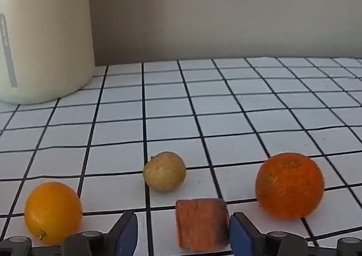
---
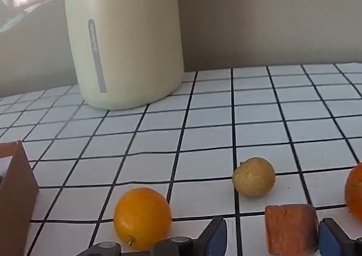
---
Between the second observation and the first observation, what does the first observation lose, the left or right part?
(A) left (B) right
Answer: A
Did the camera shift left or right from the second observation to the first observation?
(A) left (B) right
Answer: B
